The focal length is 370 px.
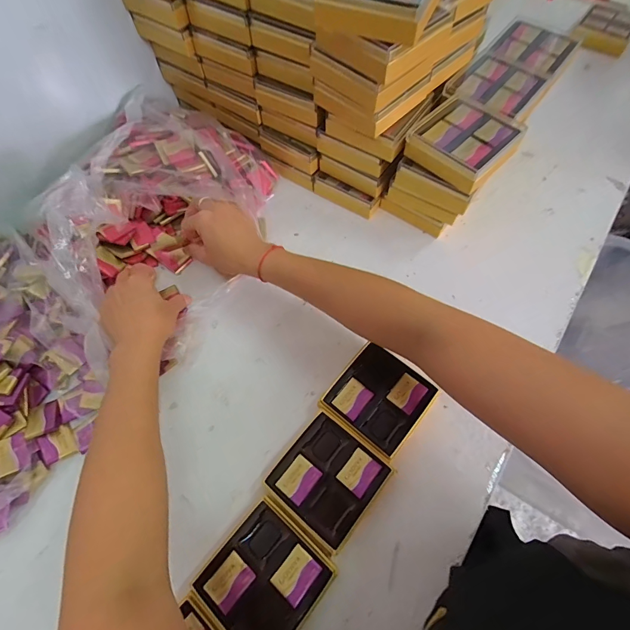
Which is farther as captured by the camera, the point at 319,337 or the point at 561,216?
the point at 561,216

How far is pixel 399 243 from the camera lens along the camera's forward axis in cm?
53.4

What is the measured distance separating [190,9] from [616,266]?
0.797m

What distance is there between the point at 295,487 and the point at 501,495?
41.4 cm

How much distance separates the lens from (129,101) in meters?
0.562

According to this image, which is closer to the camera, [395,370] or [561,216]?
[395,370]

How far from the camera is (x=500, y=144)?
0.431m

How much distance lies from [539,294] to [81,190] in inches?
22.69

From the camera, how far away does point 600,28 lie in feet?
2.364

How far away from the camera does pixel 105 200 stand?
0.483 m

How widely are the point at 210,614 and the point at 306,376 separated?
24.2 cm

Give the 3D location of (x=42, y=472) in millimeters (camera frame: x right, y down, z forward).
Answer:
(-295, 171, 402)

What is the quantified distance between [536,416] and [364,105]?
34.7 cm

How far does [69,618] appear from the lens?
0.224 metres

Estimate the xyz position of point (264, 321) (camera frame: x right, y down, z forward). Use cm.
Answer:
(-6.6, 0.8, 48.4)

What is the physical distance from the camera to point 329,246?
1.753 feet

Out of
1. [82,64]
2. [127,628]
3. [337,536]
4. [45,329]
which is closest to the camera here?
[127,628]

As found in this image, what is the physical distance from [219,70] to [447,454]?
0.588 m

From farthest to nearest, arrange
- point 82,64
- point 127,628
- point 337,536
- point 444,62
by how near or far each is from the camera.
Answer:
point 82,64 → point 444,62 → point 337,536 → point 127,628

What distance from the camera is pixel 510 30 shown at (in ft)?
1.718

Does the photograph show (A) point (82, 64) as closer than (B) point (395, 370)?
No

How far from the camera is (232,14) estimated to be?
45.5 centimetres

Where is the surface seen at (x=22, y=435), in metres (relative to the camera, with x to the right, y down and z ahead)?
(-0.323, 0.134, 0.410)
